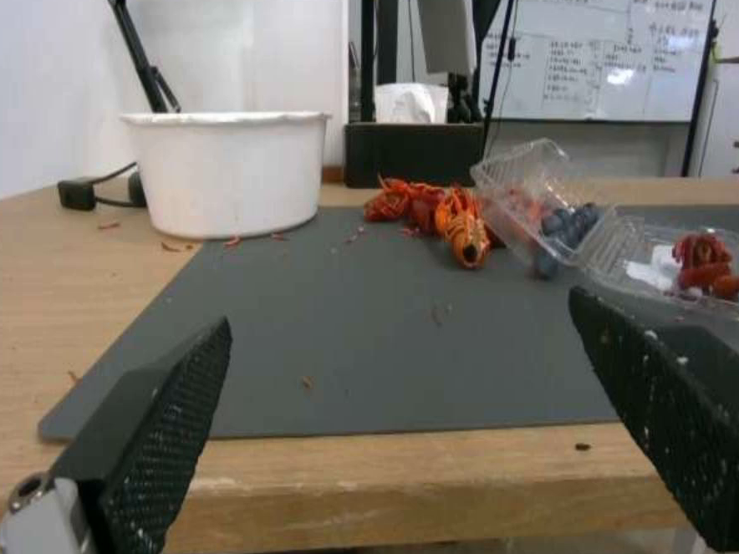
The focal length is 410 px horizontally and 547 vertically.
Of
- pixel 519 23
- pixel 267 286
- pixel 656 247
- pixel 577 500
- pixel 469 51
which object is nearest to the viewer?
pixel 577 500

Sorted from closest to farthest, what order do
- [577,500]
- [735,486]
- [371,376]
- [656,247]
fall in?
[735,486] → [577,500] → [371,376] → [656,247]

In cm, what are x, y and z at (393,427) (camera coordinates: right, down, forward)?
(1.0, 4.9, 17.8)

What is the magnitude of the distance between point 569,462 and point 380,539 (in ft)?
0.258

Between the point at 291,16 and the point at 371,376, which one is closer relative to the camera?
the point at 371,376

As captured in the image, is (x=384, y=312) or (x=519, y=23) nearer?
(x=384, y=312)

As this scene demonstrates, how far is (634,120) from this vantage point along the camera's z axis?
2.554m

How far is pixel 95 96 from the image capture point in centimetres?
69.9

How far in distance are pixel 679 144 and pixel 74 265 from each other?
3.483 metres

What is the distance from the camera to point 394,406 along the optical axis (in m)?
0.191

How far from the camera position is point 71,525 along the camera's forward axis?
2.44 inches

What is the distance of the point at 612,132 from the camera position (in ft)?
9.046

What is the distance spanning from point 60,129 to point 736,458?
90.9cm

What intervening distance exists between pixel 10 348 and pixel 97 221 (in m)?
0.280

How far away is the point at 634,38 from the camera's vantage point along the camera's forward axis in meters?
2.426

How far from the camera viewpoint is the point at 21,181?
2.351 feet

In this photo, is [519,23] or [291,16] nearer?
[291,16]

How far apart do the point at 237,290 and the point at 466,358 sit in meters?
0.174

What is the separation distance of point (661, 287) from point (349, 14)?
2596 millimetres

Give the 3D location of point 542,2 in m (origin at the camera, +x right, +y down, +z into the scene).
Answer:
(0.994, -1.180, 2.338)

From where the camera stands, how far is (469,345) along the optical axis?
0.782 ft

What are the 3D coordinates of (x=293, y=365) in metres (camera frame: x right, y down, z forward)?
(-0.041, 0.036, 0.218)

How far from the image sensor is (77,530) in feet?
0.207
